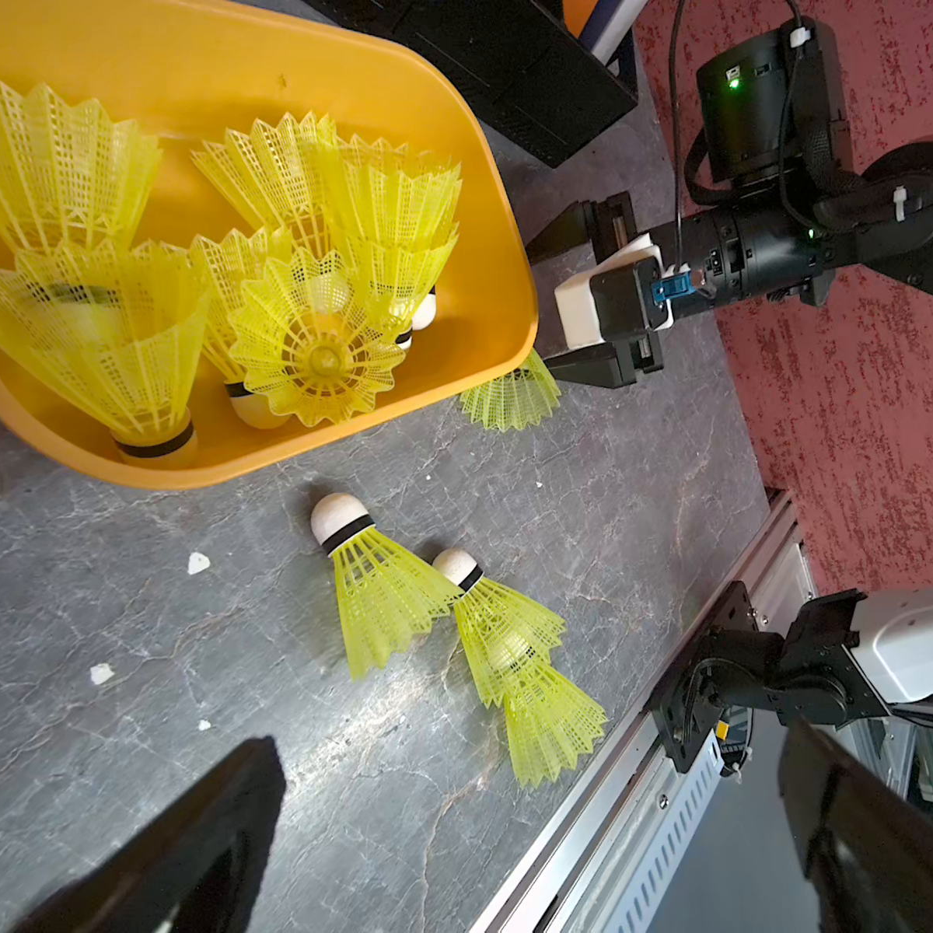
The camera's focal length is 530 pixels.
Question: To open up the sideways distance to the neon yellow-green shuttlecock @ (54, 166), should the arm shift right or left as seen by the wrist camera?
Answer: right

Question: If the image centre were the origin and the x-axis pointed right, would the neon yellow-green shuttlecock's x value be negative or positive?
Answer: negative

